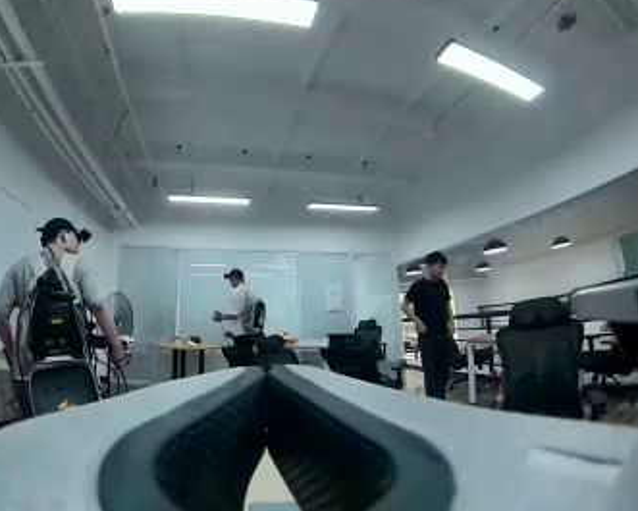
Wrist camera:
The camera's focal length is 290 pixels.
The distance between the lens and the spot at pixel (x=97, y=203) is 3.53 metres.
The camera's distance to the spot at pixel (x=359, y=270) comes out to 5.85 metres.
Taking depth into account, the spot at pixel (x=106, y=120) and the spot at pixel (x=423, y=101) are 3.90 metres apart.
The spot at pixel (x=170, y=47) has a depth from the camera of 2.24 metres.
The distance between the lens and the spot at pixel (x=423, y=101) is 3.51 metres.
